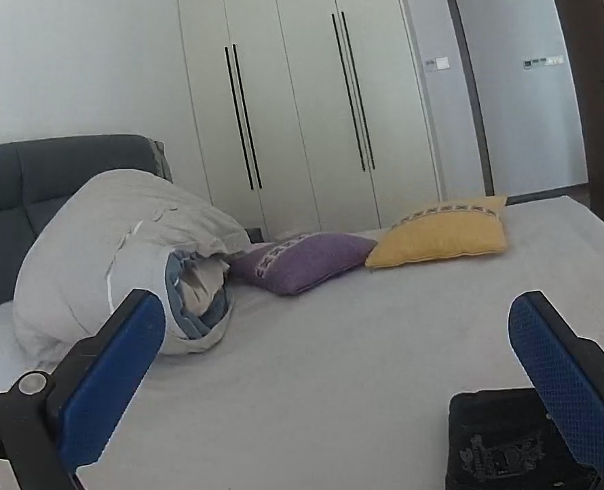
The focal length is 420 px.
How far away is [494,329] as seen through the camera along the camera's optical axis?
0.885 m

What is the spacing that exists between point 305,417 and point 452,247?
2.542 feet

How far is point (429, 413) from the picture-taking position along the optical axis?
679mm

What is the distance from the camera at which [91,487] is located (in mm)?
583

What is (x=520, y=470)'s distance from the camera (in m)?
0.424

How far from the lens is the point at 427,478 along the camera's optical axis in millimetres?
532

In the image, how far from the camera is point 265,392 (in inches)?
34.23

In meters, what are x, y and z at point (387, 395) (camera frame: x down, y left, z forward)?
(0.295, -0.158, 0.766)

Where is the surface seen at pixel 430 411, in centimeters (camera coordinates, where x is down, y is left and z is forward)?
(30.3, -21.9, 68.4)

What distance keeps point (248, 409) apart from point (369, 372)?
0.263m

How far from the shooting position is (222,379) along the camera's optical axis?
37.76 inches

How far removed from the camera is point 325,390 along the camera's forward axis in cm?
83.8

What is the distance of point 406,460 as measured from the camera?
58.6cm

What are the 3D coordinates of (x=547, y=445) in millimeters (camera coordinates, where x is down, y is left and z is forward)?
(283, -312, 446)
